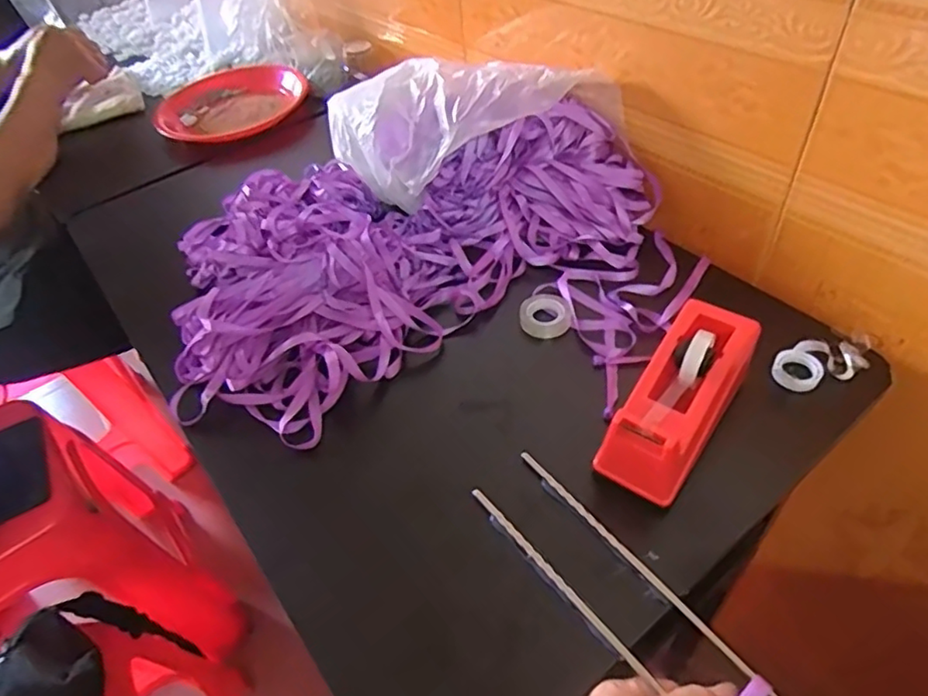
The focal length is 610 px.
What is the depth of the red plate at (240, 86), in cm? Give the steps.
Endpoints: (152, 123), (309, 84)
Actual size ≈ 25.8 cm
Size in pixels = √((309 − 152)² + (123 − 84)²) = 162 px
Distance = focal length × actual size / size in pixels = 610 × 25.8 / 162 = 97.1 cm
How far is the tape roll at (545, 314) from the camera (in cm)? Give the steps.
Endpoints: (519, 316), (572, 316)
Actual size ≈ 5.1 cm
Size in pixels = 572 − 519 = 53 px
Distance = focal length × actual size / size in pixels = 610 × 5.1 / 53 = 58.7 cm
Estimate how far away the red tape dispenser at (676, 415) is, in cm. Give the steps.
Endpoints: (727, 310), (625, 488)
Actual size ≈ 15.5 cm
Size in pixels = √((727 − 625)² + (488 − 310)²) = 205 px
Distance = focal length × actual size / size in pixels = 610 × 15.5 / 205 = 46.1 cm
